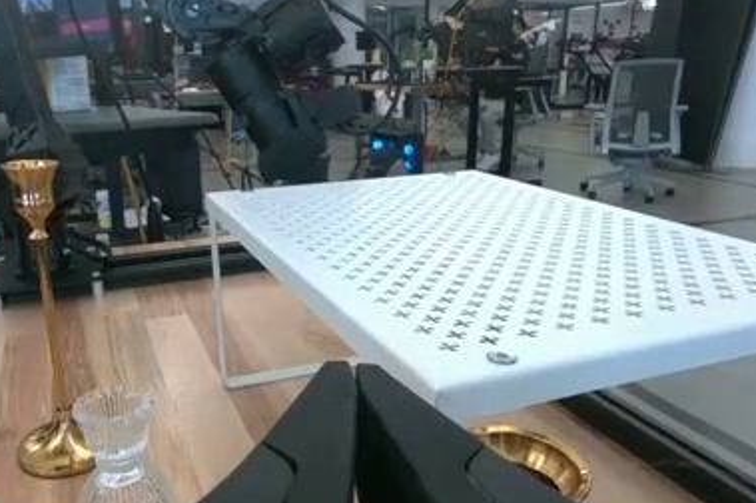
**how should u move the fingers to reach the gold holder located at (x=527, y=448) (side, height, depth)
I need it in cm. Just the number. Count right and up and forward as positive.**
[13.7, -18.8, 25.1]

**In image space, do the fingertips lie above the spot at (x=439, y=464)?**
yes

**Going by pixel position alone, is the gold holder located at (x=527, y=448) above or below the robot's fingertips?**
below

